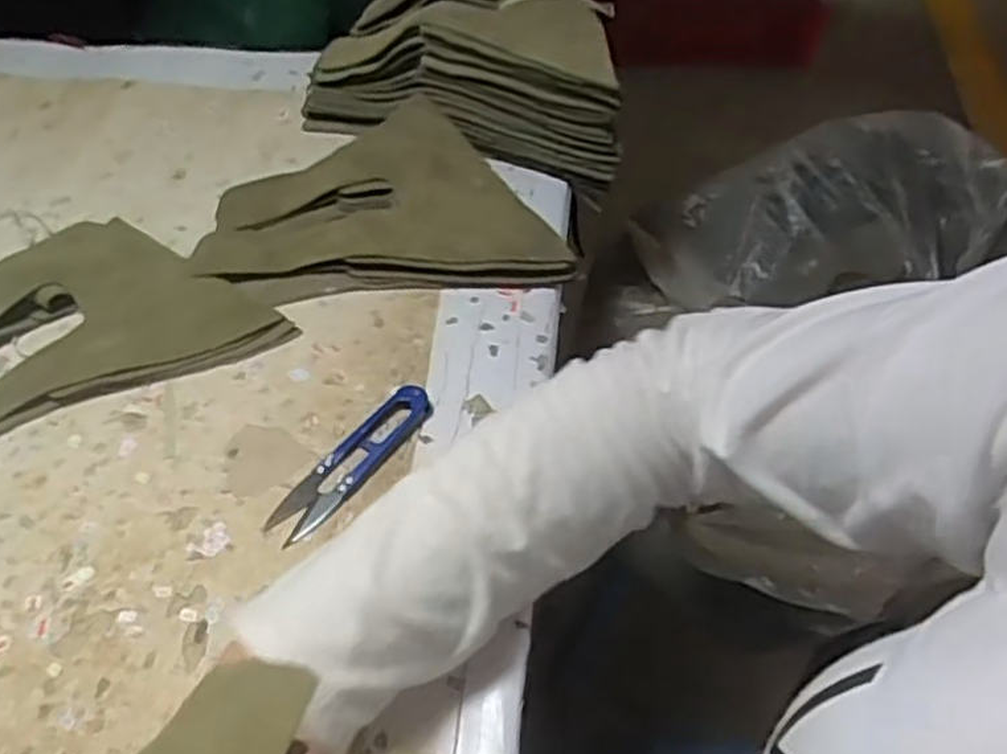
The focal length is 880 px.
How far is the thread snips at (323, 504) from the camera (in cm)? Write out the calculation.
Edges: (265, 531), (420, 386)
True size ≈ 10.6 cm
Apparent size = sqrt((420 - 265)^2 + (531 - 386)^2) = 212 px
Depth = focal length * true size / apparent size = 880 * 10.6 / 212 = 44.0 cm
